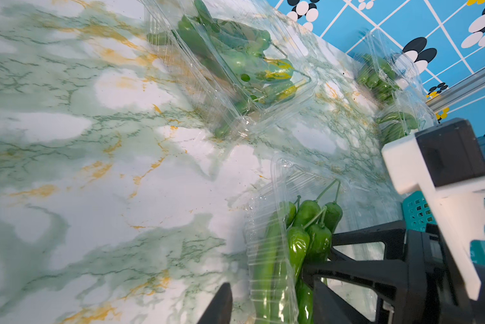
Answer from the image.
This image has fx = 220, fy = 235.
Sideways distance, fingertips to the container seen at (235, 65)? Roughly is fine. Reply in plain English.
I'd say 3cm to the left.
